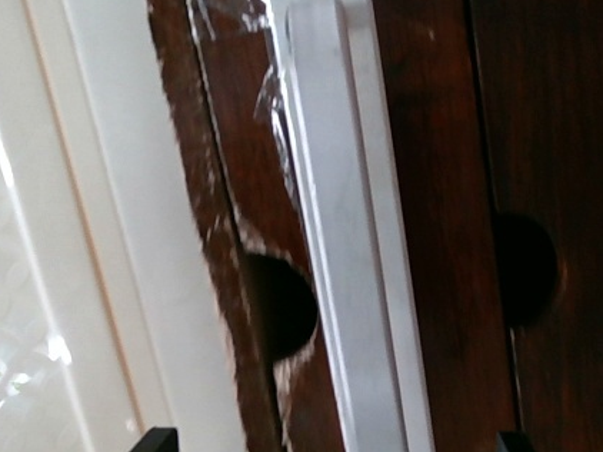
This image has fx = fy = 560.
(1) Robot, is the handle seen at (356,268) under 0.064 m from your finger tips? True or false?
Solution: True.
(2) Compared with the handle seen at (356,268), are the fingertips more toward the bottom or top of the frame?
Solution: Bottom.
